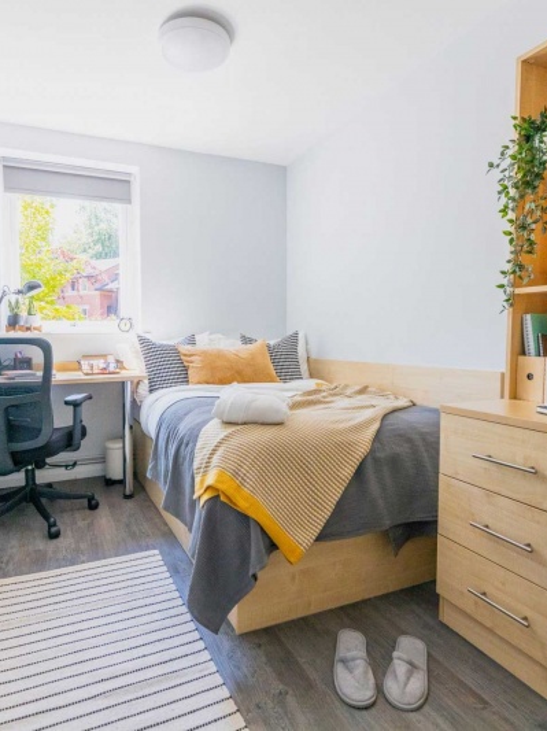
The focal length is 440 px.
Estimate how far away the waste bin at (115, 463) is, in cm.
287.5
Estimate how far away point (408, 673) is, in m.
1.23
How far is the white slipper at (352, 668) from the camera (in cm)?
124.4
